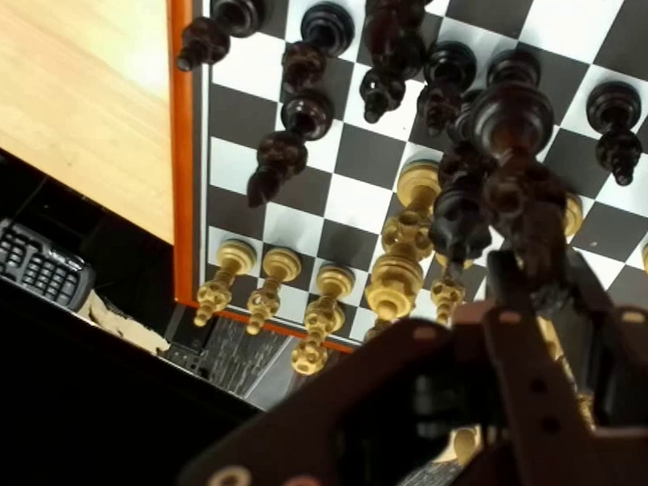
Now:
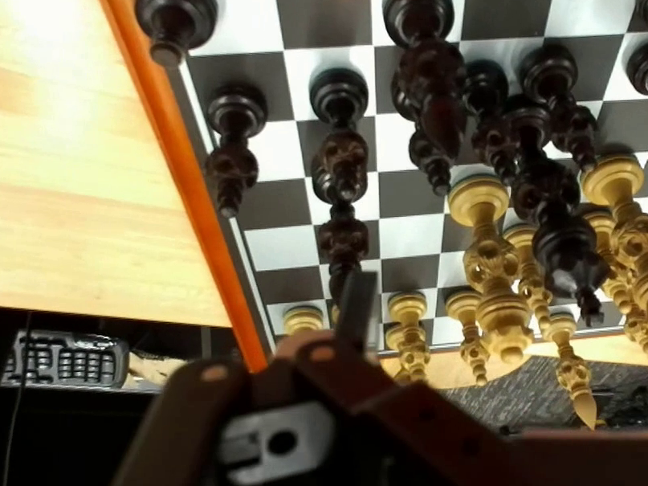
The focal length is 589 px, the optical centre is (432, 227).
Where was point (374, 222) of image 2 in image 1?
[327, 175]
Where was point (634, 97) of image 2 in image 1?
[588, 132]
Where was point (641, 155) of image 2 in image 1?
[585, 200]
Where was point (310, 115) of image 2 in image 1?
[297, 35]
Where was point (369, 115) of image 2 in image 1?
[349, 59]
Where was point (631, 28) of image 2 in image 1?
[597, 61]
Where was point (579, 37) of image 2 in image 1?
[549, 52]
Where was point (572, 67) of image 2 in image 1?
[535, 77]
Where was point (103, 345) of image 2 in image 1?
[73, 265]
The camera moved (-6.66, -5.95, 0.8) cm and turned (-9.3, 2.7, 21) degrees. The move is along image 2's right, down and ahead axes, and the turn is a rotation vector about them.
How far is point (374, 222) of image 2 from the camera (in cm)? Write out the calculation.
Match in image 1: (327, 175)
Lens distortion: small
With the camera's turn undone = (327, 175) rotated by (9.3, -2.7, -21) degrees = (266, 126)
Parallax in x = 266 − 374 = -108 px
Pixels from centre = 266 − 432 = -166 px
Depth = (focal length × move right − pixels from centre × move ahead) / parallax = (589 × (-6.66) − (-166) × 0.8) / (-108) = (-3922.74 − (-132.8)) / (-108) = -3789.94 / (-108) = 35.1 cm
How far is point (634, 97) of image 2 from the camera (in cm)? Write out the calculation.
Match in image 1: (588, 132)
Lens distortion: small
With the camera's turn undone = (588, 132) rotated by (9.3, -2.7, -21) degrees = (502, -14)
Parallax in x = 502 − 634 = -132 px
Pixels from centre = 502 − 432 = 70 px
Depth = (focal length × move right − pixels from centre × move ahead) / parallax = (589 × (-6.66) − 70 × 0.8) / (-132) = (-3922.74 − 56) / (-132) = -3978.74 / (-132) = 30.1 cm
